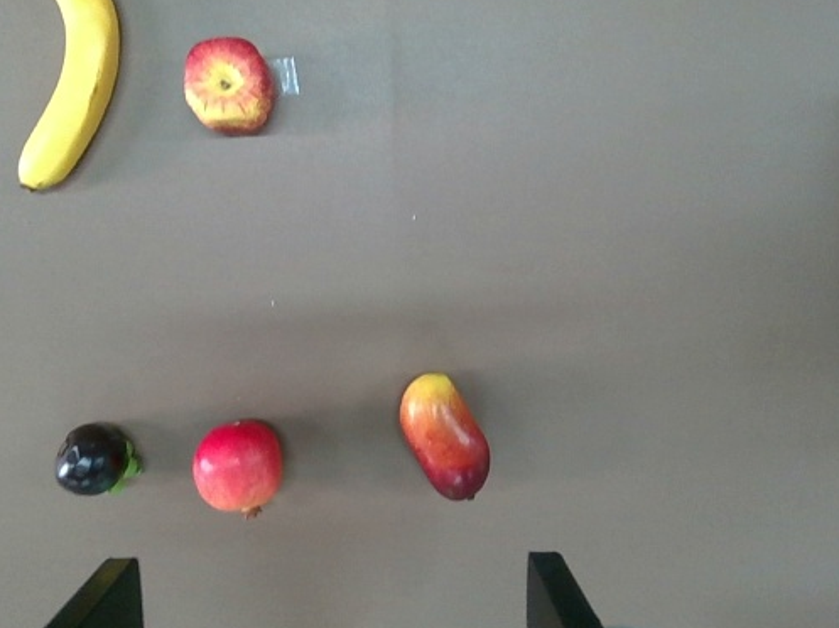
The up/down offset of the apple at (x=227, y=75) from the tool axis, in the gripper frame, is 218 millimetres up.
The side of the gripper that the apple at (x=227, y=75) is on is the left.
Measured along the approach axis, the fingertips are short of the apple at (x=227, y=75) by 342 millimetres.
